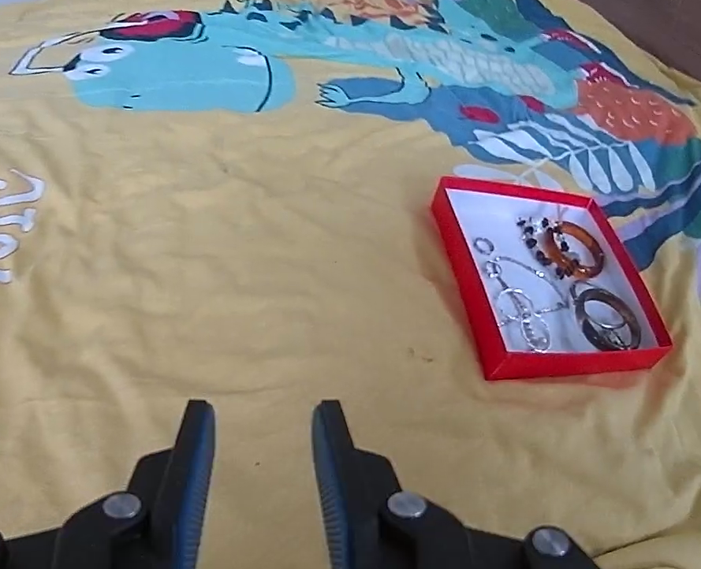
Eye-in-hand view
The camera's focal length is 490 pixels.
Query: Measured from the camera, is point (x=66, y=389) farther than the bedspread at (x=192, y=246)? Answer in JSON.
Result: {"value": false}
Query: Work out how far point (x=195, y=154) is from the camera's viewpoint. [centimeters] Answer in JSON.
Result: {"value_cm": 48.6}
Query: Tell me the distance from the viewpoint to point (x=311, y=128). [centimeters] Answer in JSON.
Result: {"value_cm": 55.8}
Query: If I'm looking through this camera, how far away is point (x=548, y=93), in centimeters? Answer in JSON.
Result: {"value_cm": 79.3}
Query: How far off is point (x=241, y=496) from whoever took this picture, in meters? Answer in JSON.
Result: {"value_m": 0.258}
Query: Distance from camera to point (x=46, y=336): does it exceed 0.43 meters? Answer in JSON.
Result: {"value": false}
